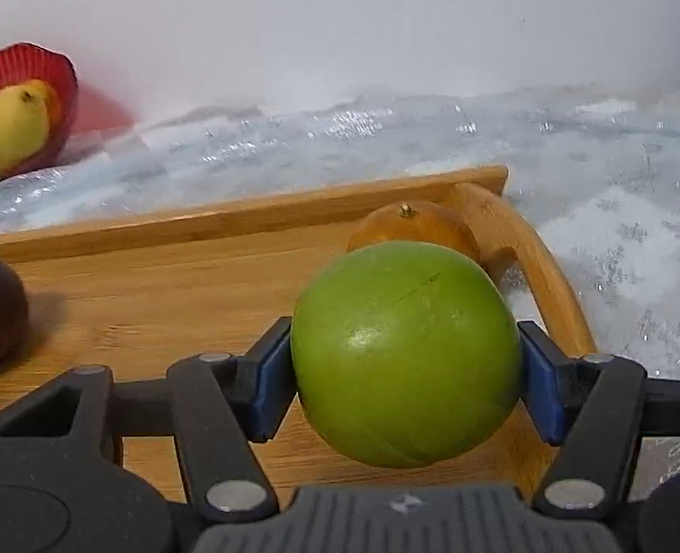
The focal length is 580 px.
Q1. In three-dimensional space, how far apart are the spot at (90, 355) and the spot at (101, 283)?
(1) 5.9 centimeters
(2) 3.4 centimeters
(3) 18.5 centimeters
(4) 10.5 centimeters
A1. 1

Q2. I need to know which of the spot at (416, 274) and the spot at (587, 289) is farther from the camera.
(1) the spot at (587, 289)
(2) the spot at (416, 274)
A2. 1

Q3. At what distance from the camera does the spot at (101, 283) appear?
(1) 30.5 centimeters
(2) 56.4 centimeters
A3. 1

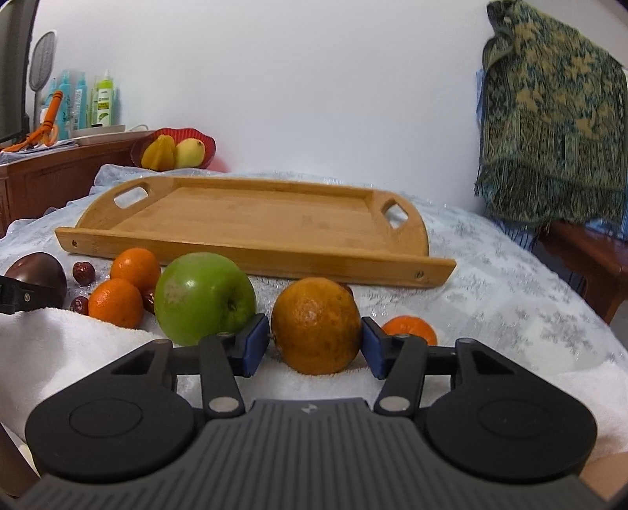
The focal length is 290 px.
Q4. In three-dimensional space, how far apart are the spot at (477, 100) and the spot at (256, 463)?
(1) 86.3 centimeters
(2) 36.3 centimeters
(3) 56.0 centimeters
(4) 133.0 centimeters
A4. 1

Q5. I need to know which of the spot at (392, 489) and the spot at (69, 152) is farther from the camera.
(1) the spot at (392, 489)
(2) the spot at (69, 152)
A5. 2

Q6. At what distance from the camera does the spot at (256, 463) appear?
(1) 2.1 centimeters
(2) 4.0 centimeters
(3) 0.6 centimeters
(4) 1.1 centimeters
A6. 2

